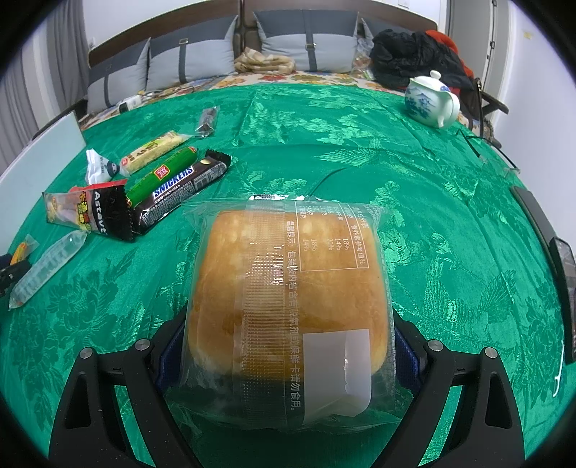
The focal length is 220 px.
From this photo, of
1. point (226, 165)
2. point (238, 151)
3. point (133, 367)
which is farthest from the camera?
point (238, 151)

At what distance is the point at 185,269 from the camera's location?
0.438 ft

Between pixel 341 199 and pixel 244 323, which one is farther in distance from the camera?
pixel 341 199

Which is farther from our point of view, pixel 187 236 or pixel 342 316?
pixel 187 236

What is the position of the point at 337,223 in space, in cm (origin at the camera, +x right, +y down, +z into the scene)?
(2.4, -0.7, 9.6)

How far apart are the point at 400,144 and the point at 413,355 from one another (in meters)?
0.263

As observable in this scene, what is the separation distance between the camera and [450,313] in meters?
0.107

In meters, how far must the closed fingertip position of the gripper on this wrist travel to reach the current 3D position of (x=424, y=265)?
0.098

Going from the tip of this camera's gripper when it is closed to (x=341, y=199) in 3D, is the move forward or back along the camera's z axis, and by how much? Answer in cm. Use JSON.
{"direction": "forward", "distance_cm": 4.2}

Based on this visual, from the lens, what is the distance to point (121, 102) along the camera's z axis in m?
0.862

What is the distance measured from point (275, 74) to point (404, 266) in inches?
43.89

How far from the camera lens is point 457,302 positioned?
0.363 feet

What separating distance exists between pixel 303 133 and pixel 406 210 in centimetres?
15.7

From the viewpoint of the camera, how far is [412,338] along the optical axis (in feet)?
0.233

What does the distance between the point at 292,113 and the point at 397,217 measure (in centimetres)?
23.1

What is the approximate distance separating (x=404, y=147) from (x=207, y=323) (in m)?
0.284

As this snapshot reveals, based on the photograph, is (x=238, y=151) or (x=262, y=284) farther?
(x=238, y=151)

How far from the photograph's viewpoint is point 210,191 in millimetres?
182

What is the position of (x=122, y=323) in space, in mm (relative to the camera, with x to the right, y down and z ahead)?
(-104, 55, 107)

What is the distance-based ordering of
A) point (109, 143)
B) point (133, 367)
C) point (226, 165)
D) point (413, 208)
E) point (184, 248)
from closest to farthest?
point (133, 367)
point (184, 248)
point (413, 208)
point (226, 165)
point (109, 143)

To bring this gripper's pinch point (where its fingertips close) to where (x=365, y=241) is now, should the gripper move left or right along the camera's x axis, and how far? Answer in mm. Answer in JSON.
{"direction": "right", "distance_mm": 34}

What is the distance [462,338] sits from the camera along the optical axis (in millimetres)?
95

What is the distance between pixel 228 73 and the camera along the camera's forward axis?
945mm

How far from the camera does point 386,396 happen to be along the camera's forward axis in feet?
0.204

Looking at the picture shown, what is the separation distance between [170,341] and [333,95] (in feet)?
1.531

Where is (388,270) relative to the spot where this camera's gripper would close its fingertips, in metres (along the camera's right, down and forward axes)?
(0.066, -0.016, 0.001)

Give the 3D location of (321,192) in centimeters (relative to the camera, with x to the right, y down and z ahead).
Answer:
(3.0, -3.7, 17.6)
